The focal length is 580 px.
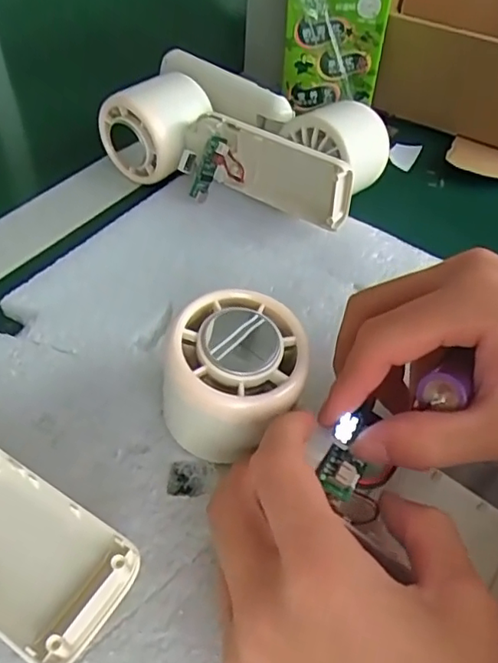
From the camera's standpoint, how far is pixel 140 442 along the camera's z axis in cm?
25.3

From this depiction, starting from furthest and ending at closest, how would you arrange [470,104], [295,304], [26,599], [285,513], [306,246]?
[470,104], [306,246], [295,304], [26,599], [285,513]

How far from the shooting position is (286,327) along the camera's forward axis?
0.23m

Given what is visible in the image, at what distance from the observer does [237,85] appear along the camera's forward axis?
0.38 meters

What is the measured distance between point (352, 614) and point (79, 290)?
21.5 centimetres

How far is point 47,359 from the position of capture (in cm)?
27.6

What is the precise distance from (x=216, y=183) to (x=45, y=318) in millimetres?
143

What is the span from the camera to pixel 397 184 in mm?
417

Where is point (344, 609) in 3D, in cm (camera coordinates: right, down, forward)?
(2.5, 7.4, 15.3)

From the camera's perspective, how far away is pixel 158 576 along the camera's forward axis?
216mm

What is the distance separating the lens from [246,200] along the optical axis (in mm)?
362

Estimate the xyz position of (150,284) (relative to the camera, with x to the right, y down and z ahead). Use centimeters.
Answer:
(-5.3, -2.6, 31.6)

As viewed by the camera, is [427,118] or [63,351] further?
[427,118]

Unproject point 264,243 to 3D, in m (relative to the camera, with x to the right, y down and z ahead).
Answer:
(0.009, -0.051, 0.339)

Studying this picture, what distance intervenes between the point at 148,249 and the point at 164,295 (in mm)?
36

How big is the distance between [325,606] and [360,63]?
1.148 feet

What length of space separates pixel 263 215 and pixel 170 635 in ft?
0.78

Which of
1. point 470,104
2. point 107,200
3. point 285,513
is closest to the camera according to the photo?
point 285,513

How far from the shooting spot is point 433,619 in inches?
6.23

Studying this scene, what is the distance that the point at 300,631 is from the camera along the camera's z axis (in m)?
0.16

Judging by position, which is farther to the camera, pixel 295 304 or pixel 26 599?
pixel 295 304

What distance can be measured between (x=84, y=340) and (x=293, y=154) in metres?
0.15

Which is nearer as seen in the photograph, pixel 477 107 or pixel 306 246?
pixel 306 246
